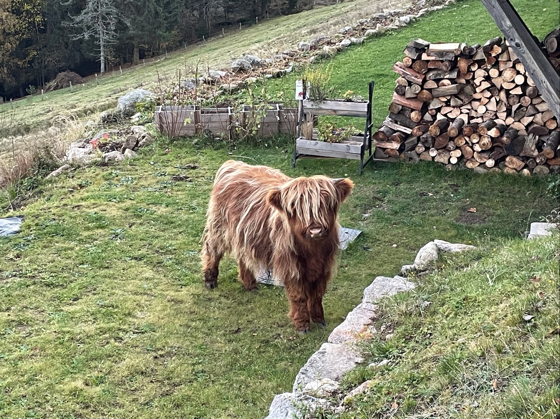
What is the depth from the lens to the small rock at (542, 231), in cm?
482.8
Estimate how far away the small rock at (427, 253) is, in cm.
502.7
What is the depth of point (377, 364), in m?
3.253
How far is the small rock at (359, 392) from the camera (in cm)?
302.0
